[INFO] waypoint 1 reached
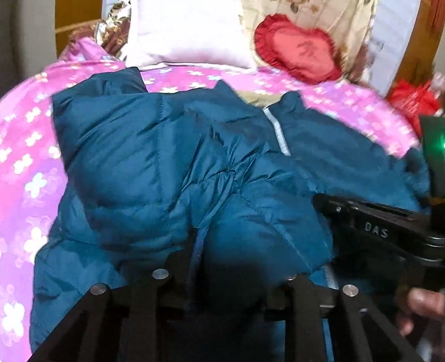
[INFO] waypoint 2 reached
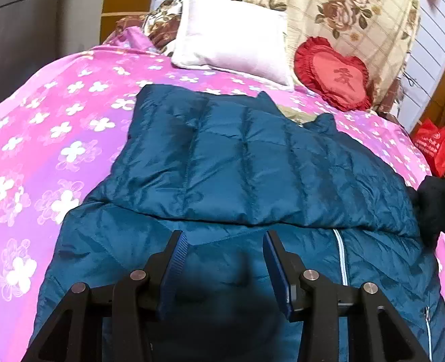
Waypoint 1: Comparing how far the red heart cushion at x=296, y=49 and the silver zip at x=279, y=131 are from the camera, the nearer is the silver zip.
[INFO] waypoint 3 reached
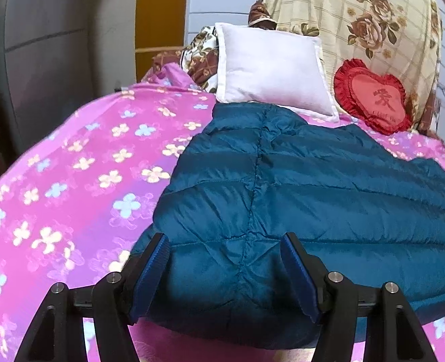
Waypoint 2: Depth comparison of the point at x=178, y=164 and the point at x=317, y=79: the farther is the point at x=317, y=79.
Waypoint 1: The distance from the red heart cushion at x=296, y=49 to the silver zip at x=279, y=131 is sixty-eight centimetres.
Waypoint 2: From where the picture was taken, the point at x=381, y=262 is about eighteen centimetres away.
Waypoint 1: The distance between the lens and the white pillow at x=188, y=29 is fifty centimetres.
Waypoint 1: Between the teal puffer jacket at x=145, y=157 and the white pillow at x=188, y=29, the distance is fifty-seven centimetres.
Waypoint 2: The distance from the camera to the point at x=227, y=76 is fifty-four centimetres.
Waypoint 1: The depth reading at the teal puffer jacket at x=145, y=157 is fourteen centimetres.
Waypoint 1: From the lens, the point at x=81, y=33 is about forty-nine centimetres away.
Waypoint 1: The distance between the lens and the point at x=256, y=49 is seventy-five centimetres.
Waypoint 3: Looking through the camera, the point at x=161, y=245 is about ten centimetres away.
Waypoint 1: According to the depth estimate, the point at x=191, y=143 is sixteen centimetres from the camera.
